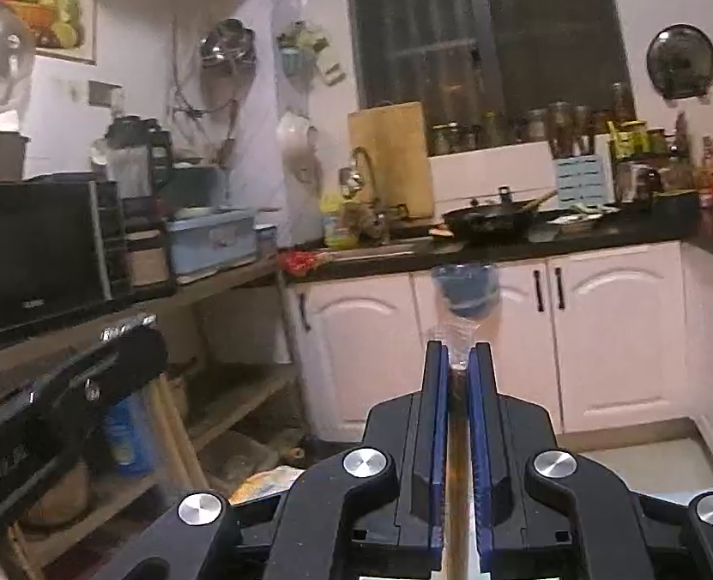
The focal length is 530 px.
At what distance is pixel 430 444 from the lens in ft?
0.283

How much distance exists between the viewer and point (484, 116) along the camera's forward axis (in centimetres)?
204.2

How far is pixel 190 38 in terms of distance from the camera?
5.900 feet

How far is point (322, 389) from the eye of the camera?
1.798 meters

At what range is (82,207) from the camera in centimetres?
100.7

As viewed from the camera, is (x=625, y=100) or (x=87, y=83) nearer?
(x=87, y=83)

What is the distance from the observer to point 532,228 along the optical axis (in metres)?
1.626

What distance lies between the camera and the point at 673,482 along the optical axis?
4.029ft

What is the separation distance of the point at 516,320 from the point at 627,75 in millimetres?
1123

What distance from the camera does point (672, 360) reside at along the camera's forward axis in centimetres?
138.1

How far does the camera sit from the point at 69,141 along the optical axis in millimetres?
1357

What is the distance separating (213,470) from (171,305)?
1.540ft

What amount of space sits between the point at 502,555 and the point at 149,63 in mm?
1926

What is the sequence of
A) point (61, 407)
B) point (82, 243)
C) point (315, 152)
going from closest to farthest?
1. point (61, 407)
2. point (82, 243)
3. point (315, 152)

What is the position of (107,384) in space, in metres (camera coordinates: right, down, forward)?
(-0.074, 0.029, 0.141)

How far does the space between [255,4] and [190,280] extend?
47.66 inches

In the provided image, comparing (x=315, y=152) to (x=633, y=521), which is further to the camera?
(x=315, y=152)

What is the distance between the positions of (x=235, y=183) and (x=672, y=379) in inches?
67.79

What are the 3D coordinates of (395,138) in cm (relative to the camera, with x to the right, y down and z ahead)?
(15.1, -60.8, 206.1)

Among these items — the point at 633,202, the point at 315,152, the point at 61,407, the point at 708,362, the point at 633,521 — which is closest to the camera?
the point at 633,521

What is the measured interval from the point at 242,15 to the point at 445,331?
147.0 centimetres

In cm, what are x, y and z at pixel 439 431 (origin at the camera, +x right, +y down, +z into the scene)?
(1.4, 2.5, 9.0)

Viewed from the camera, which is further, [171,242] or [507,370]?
[507,370]
